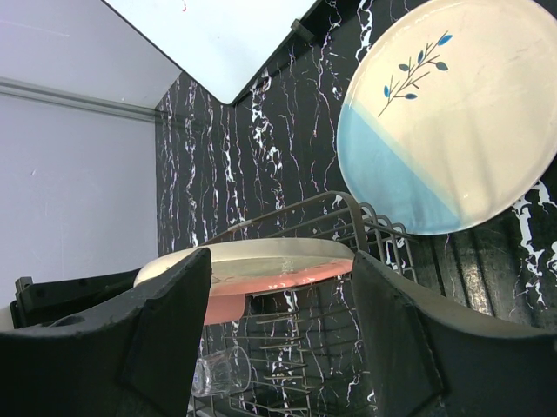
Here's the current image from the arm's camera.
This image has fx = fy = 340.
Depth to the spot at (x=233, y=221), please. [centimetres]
58.6cm, roughly.
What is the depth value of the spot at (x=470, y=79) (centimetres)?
I'd estimate 26.7cm.
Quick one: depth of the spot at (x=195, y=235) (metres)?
About 0.710m.
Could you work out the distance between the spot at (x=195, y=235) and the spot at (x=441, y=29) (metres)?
approx 0.567m
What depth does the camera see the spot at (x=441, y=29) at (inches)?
About 11.3in.
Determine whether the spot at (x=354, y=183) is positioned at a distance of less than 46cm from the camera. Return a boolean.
True
